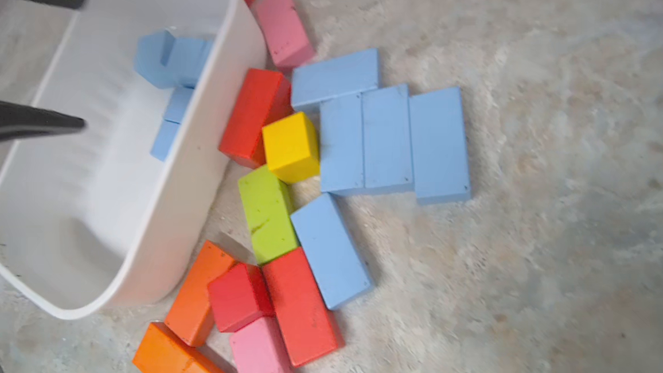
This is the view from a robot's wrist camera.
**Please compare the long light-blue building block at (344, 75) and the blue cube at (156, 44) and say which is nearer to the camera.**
The long light-blue building block

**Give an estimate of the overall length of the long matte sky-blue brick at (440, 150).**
6.4 cm

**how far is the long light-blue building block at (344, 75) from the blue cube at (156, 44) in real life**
16.4 cm

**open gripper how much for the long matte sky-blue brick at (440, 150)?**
3.0 cm

